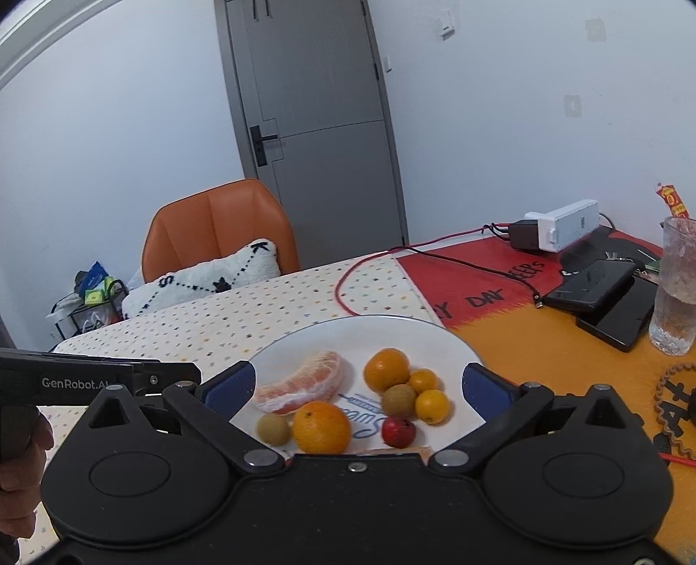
The small brown-yellow round fruit at 273,428 further away than the peeled pink pomelo segment at 302,387? (yes/no)
Answer: no
How long would a straight line from the round white plate at 305,343 to the oranges at 322,427 be? Tell me briefly.
Answer: That's roughly 11.3cm.
Can you tell how far the round white plate at 305,343 is from the camera? Tell me briefly.
Answer: Around 30.1cm.
how far the small brown-yellow round fruit at 273,428 from the peeled pink pomelo segment at 302,387
Tell me briefly.
Answer: I get 4.6cm.
Now determine: the oranges at 322,427 or the point at 278,82, which is farther from the camera? Tell me briefly.
Answer: The point at 278,82 is further away.
